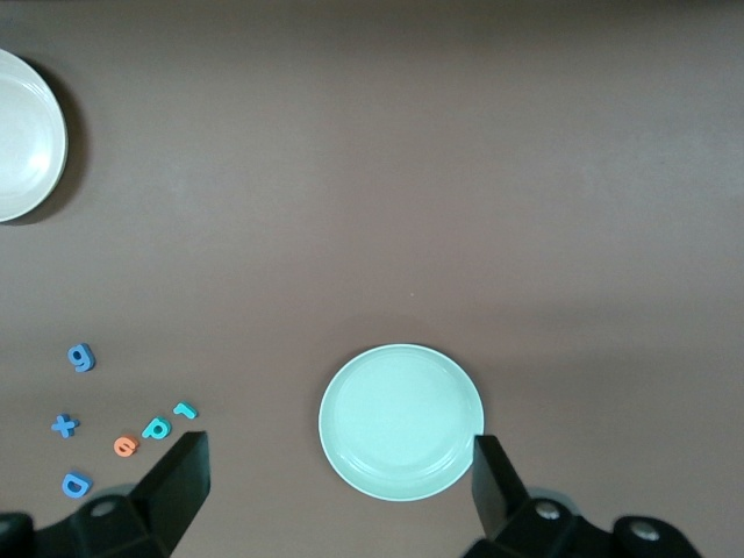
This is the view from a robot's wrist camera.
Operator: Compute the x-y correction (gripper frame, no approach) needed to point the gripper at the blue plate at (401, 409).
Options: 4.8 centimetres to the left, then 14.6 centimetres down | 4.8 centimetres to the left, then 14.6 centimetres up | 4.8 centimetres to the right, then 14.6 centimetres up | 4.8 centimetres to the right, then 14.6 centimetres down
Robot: 4.8 centimetres to the right, then 14.6 centimetres down
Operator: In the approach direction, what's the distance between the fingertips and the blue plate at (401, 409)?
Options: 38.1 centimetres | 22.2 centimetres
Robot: 38.1 centimetres
